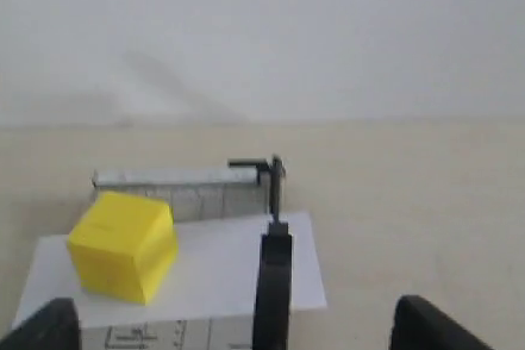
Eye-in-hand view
To grab the cube @ (123, 242), should the gripper move toward the left or right side of the image?
left

Which side of the gripper, left or right, faces toward the cube @ (123, 242) in the camera image?
left

